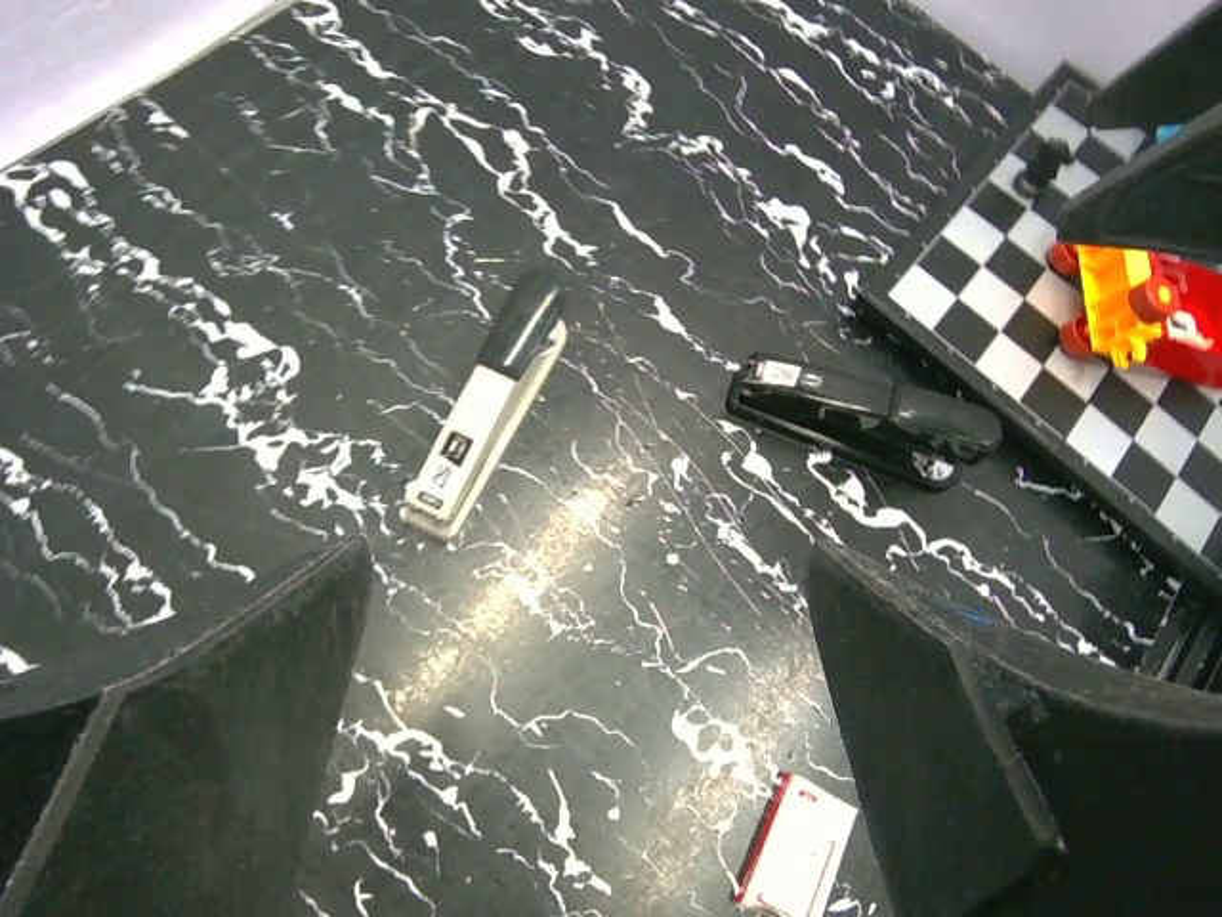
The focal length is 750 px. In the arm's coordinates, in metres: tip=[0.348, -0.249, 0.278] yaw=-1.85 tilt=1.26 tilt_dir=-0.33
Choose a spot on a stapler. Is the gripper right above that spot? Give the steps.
Stapler: pixel (902, 430)
Spot straight below the gripper: (506, 681)
Gap right in the picture ≈ 0.213 m
Gap up in the picture ≈ 0.138 m
Picture right, in the arm's axes = (cos(yaw), sin(yaw)) = (cos(-1.85), sin(-1.85)) = (-0.276, -0.961)
Picture up, in the arm's axes = (-sin(yaw), cos(yaw)) = (0.961, -0.276)
Move = gap right × picture right + gap up × picture up = 0.213 × (-0.276, -0.961) + 0.138 × (0.961, -0.276) = (0.074, -0.243) m
New position = tip + move = (0.348, -0.249) + (0.074, -0.243) = (0.422, -0.492) m
Length of the move = √(0.074² + (-0.243)²) = 0.254 m
Lined up (within 0.02 m)? 0.254 ≥ 0.02, so no
